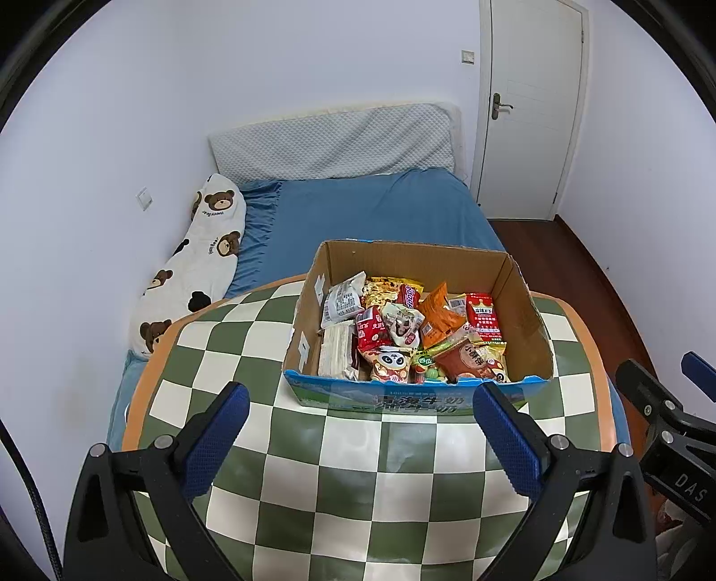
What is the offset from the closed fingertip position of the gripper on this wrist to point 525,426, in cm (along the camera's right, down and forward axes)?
(5.7, 0.7, -5.6)

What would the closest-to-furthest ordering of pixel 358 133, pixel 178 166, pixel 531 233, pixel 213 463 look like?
pixel 213 463 → pixel 178 166 → pixel 358 133 → pixel 531 233

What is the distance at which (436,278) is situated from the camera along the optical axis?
1.612 feet

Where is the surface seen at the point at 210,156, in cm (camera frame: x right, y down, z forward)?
(-95.8, -94.3, 139.4)

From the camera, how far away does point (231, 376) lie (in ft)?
1.313

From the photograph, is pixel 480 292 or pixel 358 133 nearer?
pixel 480 292

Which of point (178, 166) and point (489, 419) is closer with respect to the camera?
point (489, 419)

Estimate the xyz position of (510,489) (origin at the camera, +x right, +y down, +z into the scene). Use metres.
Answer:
(0.223, 0.275, 0.290)

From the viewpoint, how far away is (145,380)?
0.382 m

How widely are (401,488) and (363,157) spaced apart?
5.450 ft

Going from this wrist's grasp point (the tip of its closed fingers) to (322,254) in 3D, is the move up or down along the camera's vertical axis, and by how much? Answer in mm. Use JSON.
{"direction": "up", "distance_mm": 118}

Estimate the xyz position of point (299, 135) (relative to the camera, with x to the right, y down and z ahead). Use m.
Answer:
(-0.358, -1.003, 1.393)

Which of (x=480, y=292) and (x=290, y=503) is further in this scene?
(x=480, y=292)

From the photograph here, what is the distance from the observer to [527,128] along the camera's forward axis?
1360 mm

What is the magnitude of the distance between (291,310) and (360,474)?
30.3cm

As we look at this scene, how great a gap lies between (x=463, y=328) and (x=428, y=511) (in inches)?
11.24

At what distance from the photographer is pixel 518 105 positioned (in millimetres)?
1234

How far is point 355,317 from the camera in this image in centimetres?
44.0

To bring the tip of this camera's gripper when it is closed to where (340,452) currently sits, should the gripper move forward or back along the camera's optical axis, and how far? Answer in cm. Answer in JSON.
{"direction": "forward", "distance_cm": 20.9}

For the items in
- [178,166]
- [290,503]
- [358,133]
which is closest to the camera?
[290,503]

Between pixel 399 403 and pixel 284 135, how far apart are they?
163.0cm

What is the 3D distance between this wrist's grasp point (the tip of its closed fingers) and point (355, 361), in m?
0.265

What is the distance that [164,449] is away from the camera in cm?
6.0

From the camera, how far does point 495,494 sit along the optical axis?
29.0 cm

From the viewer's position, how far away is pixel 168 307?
85.4cm

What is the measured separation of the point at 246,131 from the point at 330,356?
1613 millimetres

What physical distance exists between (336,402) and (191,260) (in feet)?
3.466
